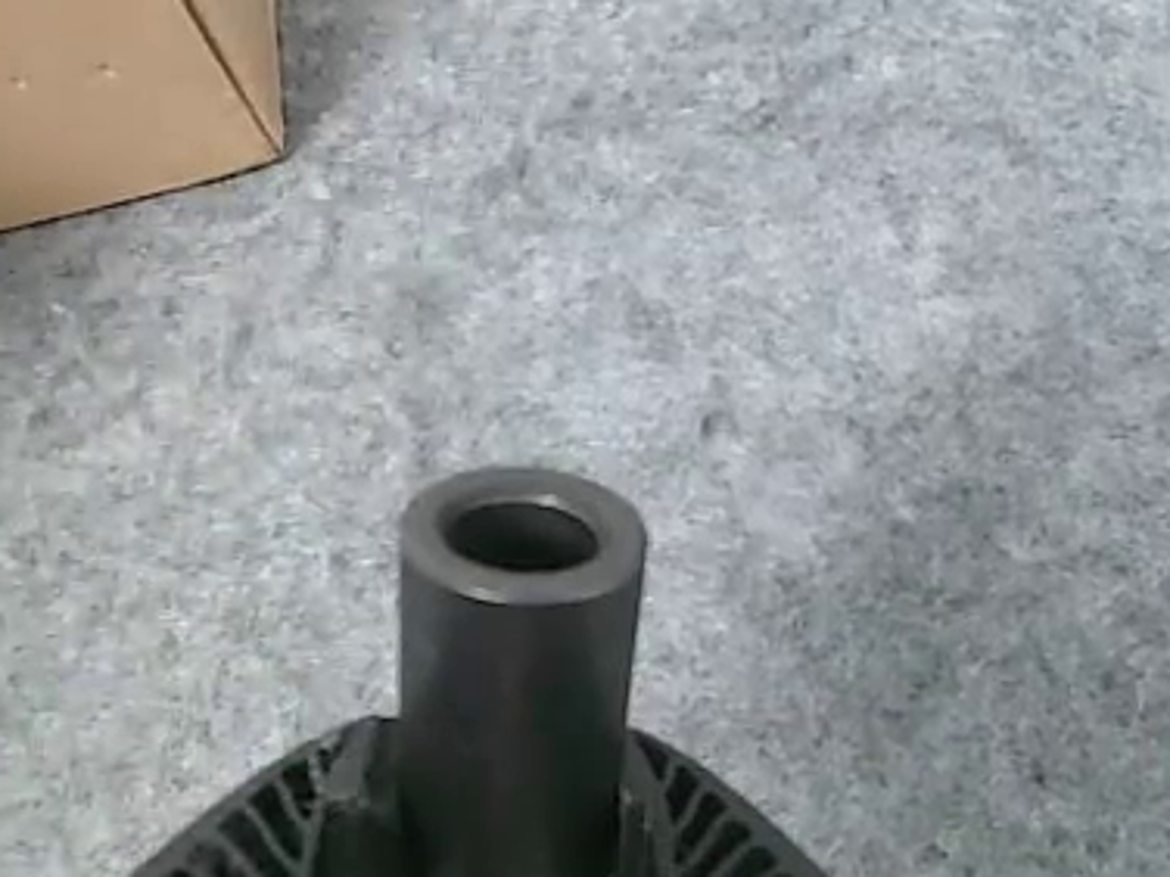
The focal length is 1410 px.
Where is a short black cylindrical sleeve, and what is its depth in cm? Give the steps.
Pixel: (518, 673)
Opposite edges: (399, 704), (627, 704)
Size in pixels = 627 - 399 = 228 px
Real size ≈ 1.9 cm
Depth = focal length * real size / size in pixels = 1410 * 1.9 / 228 = 11.8 cm
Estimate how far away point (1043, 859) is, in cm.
21.2
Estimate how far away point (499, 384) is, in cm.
26.2
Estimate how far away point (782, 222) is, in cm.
26.5
